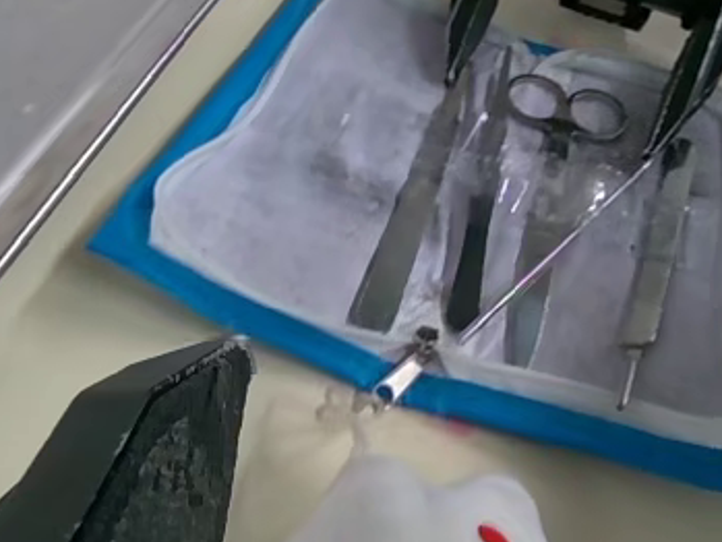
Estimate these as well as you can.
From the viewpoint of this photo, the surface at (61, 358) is 0.205 meters away.
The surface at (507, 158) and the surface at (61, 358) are 0.145 meters apart.
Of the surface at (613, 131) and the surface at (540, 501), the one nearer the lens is the surface at (540, 501).
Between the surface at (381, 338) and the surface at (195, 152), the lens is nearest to the surface at (381, 338).
